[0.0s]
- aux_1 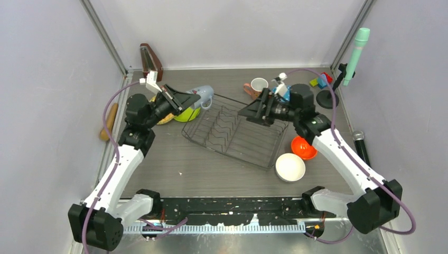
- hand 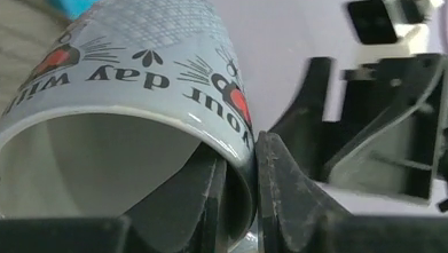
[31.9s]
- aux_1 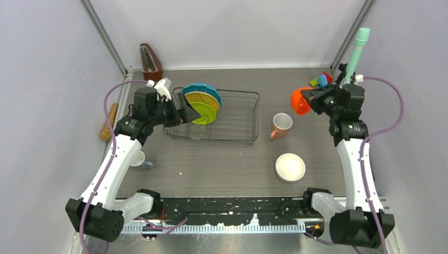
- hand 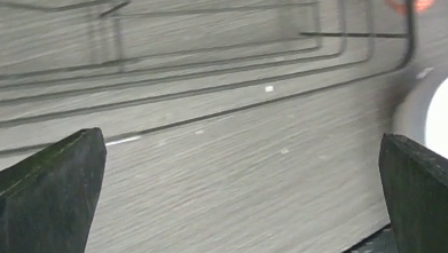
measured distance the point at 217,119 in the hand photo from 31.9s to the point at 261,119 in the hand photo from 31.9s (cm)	4.8
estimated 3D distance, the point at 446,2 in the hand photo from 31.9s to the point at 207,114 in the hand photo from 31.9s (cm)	36.4
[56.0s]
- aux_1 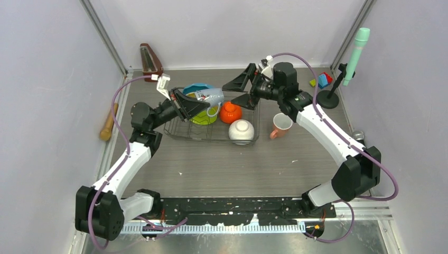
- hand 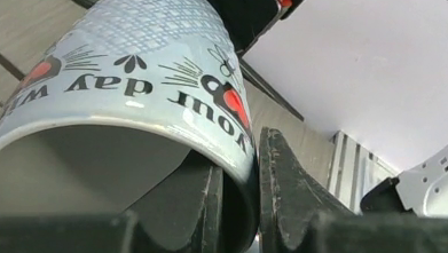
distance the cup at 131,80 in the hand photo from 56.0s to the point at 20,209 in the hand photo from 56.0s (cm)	5.3
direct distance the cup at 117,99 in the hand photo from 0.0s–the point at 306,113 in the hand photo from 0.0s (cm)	27.0
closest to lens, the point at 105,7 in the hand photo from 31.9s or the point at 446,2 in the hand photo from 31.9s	point at 105,7 in the hand photo from 31.9s
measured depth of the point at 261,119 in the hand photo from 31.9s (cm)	45.1
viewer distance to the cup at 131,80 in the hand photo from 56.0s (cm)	10.7
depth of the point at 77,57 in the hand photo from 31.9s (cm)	35.6
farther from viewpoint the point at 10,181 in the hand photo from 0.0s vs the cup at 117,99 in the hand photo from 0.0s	point at 10,181 in the hand photo from 0.0s
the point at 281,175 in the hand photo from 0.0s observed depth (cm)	10.2
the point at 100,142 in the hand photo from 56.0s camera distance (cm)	14.7
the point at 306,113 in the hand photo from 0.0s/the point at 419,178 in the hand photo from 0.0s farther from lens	point at 306,113 in the hand photo from 0.0s
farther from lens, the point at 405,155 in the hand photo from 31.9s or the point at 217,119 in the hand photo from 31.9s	point at 217,119 in the hand photo from 31.9s
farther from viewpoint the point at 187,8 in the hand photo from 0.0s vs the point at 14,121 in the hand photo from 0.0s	point at 187,8 in the hand photo from 0.0s
